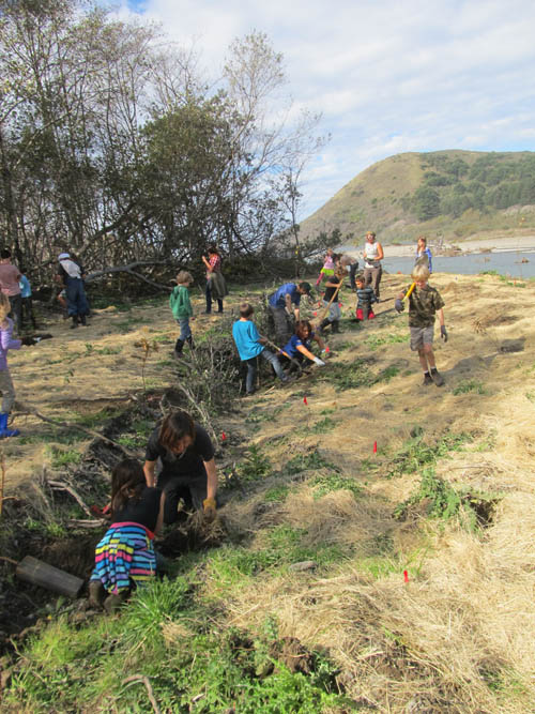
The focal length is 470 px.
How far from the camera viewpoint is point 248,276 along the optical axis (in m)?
17.1

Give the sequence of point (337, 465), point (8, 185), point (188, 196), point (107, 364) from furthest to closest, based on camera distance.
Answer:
1. point (188, 196)
2. point (8, 185)
3. point (107, 364)
4. point (337, 465)

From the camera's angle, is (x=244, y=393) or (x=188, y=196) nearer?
(x=244, y=393)

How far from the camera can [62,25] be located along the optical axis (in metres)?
11.2

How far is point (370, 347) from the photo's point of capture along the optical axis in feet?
27.0

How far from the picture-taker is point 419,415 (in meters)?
5.19

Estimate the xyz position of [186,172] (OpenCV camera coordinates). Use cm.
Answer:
(-246, -560, 1429)

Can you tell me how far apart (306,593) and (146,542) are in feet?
3.52

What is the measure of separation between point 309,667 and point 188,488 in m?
1.98

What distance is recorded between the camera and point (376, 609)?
2.42 m

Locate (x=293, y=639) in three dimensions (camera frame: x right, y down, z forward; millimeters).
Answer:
(127, 1370, 2279)

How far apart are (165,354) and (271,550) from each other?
212 inches

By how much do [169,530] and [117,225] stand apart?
11943 millimetres

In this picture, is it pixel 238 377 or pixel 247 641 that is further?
pixel 238 377

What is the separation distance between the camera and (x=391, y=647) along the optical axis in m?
2.22

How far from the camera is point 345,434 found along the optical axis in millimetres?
5027

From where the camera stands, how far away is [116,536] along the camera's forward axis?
9.53 feet

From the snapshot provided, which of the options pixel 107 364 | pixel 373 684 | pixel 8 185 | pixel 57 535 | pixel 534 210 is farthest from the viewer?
pixel 534 210

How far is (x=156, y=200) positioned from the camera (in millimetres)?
13719

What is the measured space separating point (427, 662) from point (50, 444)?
3.68 m

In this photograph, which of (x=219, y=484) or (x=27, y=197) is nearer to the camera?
(x=219, y=484)

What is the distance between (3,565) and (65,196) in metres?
11.6

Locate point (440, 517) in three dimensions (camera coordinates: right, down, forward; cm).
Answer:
(118, 110, 321)
